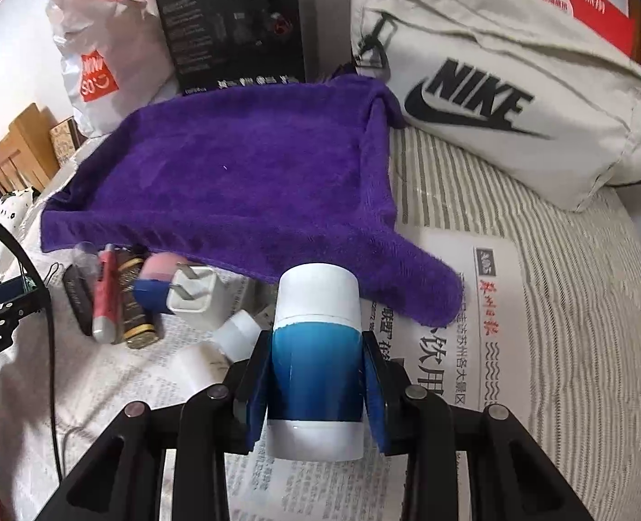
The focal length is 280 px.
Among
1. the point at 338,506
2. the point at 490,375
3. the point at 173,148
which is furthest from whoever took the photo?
the point at 173,148

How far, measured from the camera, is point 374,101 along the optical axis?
0.756 feet

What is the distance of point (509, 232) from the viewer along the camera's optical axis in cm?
18.2

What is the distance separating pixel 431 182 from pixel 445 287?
11.7 cm

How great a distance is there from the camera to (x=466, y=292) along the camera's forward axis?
0.150 metres

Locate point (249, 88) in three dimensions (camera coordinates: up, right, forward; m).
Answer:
(0.199, -0.081, 0.270)

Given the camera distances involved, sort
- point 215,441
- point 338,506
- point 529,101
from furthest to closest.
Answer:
point 529,101
point 338,506
point 215,441

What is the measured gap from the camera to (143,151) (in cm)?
27.5

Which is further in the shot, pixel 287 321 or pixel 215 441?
pixel 287 321

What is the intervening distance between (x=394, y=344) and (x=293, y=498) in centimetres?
9.6

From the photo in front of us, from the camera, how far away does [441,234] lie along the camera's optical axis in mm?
177

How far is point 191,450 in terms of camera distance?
5.0 centimetres

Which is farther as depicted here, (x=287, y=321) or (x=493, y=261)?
(x=493, y=261)

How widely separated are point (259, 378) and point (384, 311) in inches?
3.51

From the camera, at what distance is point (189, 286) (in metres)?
0.138

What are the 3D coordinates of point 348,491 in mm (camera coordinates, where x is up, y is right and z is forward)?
(-107, 13, 97)

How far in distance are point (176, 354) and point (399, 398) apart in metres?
0.101

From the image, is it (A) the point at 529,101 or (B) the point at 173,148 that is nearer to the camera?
(A) the point at 529,101

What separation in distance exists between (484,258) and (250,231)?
0.145 meters

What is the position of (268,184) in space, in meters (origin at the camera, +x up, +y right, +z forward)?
(0.060, -0.041, 0.213)

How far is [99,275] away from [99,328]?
4.8cm

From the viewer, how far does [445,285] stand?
0.437 feet

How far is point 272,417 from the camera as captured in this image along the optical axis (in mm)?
90
